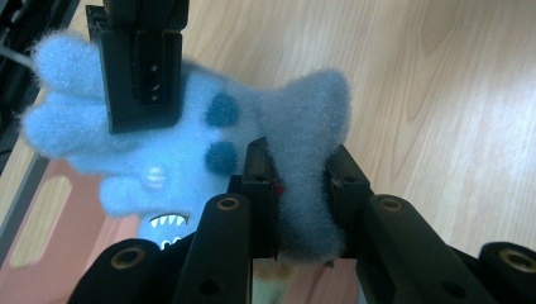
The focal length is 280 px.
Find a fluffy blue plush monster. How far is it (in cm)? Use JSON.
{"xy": [166, 167], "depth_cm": 11.5}
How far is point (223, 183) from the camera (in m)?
0.10
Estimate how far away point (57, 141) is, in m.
0.10
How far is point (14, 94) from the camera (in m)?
1.35
